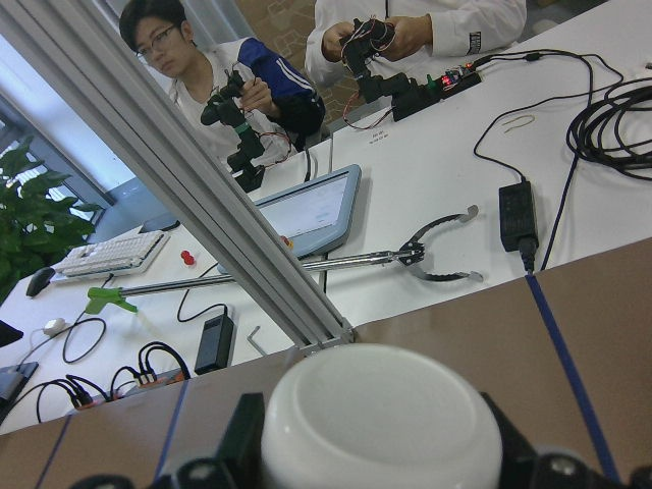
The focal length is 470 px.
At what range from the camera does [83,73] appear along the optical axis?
35.5 cm

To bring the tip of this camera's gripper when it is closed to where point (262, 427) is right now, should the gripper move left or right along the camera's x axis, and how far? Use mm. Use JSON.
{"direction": "left", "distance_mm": 30}

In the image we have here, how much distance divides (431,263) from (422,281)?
3.6 centimetres

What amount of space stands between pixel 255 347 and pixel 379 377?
667mm

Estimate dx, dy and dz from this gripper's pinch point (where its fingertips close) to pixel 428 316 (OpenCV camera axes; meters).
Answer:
(0.104, 0.025, 0.387)

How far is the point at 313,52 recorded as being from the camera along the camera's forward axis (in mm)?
1455

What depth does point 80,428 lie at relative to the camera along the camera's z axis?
728 mm

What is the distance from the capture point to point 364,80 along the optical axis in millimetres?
1056

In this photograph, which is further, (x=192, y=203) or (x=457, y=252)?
(x=457, y=252)

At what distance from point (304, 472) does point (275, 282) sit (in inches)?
15.55

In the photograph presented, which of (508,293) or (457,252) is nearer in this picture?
(508,293)

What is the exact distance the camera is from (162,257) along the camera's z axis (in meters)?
1.15

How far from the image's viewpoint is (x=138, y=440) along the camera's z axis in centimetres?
64.6

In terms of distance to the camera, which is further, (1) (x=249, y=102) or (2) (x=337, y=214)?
(1) (x=249, y=102)

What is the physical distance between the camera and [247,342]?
30.96 inches

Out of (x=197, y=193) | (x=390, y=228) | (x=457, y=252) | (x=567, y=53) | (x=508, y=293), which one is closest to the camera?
(x=197, y=193)

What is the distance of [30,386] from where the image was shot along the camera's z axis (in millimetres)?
1040

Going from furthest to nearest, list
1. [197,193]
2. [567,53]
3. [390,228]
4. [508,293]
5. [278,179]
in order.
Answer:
[278,179] → [567,53] → [390,228] → [508,293] → [197,193]

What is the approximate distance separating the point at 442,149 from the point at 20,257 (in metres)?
2.53

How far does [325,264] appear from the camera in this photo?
783mm

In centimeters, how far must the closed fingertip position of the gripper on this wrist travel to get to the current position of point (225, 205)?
30.6

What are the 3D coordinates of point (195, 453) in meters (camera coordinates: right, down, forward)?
(-0.163, 0.257, 0.581)

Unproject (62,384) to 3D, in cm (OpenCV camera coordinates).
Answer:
(-48.8, 25.7, 86.7)

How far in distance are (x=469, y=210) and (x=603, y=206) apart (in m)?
0.18

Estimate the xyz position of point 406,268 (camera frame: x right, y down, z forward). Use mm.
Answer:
(121, 37, 727)

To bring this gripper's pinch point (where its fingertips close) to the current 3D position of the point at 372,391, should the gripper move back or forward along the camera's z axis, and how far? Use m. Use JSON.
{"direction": "back", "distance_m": 0.036}

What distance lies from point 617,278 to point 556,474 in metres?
0.43
